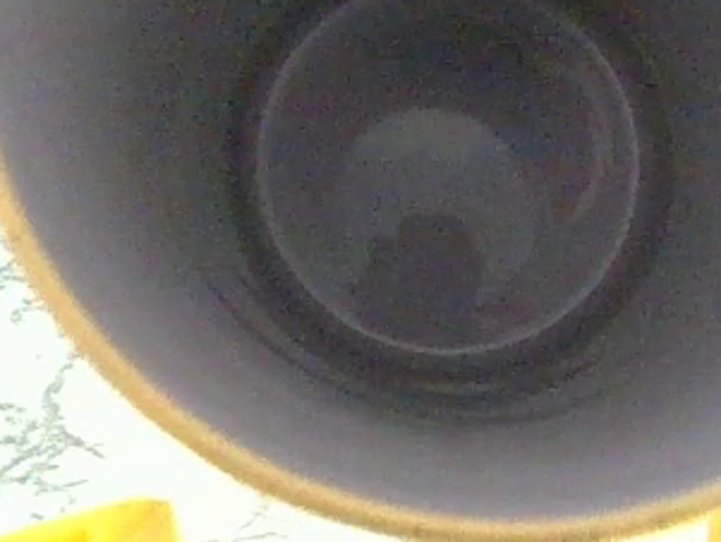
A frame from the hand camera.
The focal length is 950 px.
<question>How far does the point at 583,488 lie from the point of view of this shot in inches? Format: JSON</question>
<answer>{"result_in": 2.8}</answer>
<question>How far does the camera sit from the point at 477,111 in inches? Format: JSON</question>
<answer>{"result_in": 6.8}</answer>
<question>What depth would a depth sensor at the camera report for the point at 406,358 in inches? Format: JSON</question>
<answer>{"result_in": 6.8}</answer>
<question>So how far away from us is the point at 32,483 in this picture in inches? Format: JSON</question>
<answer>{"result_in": 7.3}</answer>
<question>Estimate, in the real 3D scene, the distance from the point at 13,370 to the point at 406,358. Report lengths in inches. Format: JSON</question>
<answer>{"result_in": 3.0}</answer>
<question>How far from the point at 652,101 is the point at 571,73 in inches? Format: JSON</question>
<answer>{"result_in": 0.7}</answer>
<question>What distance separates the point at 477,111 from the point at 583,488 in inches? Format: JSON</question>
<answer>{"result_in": 4.4}</answer>
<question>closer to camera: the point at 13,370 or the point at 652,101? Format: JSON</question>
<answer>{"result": "point at 652,101"}</answer>
